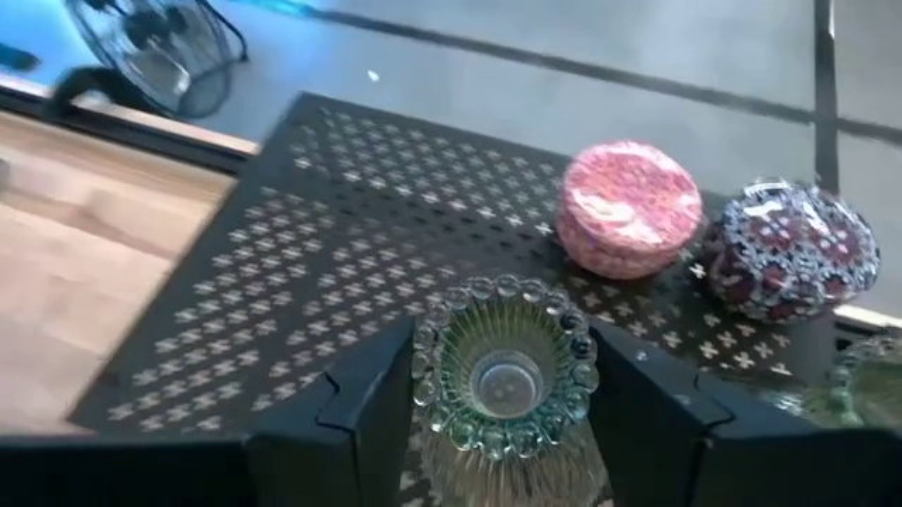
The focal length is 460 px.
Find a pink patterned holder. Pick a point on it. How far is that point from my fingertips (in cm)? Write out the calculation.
Where the fingertips would meet: pixel (503, 333), depth: about 10.9 cm
Pink patterned holder: pixel (630, 199), depth: about 20.4 cm
Ahead = object depth - fingertip depth = 20.4 - 10.9 = 9.5 cm
Right of the fingertips: about 6.6 cm
Down from the fingertips: about -4.4 cm
Distance = sqrt(ahead^2 + right^2 + down^2) = sqrt(9.5^2 + 6.6^2 + (-4.4)^2) = 12.4 cm
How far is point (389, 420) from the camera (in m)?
0.078
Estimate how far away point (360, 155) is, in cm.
27.4
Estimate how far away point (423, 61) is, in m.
1.755
